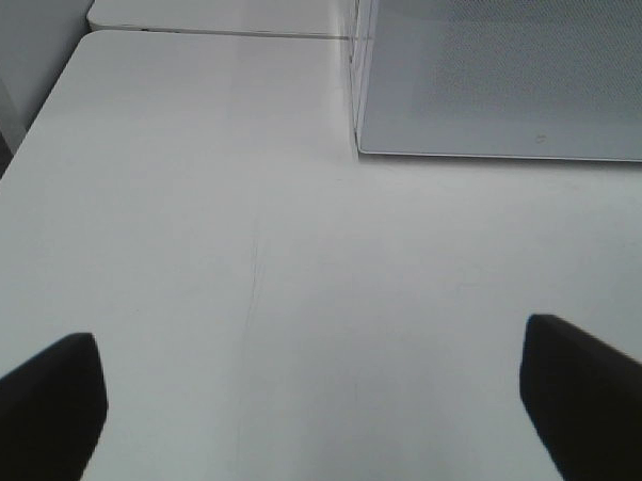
Q: Current distance from fingertips to the microwave at <510, 75>?
A: approx. 42.1 cm
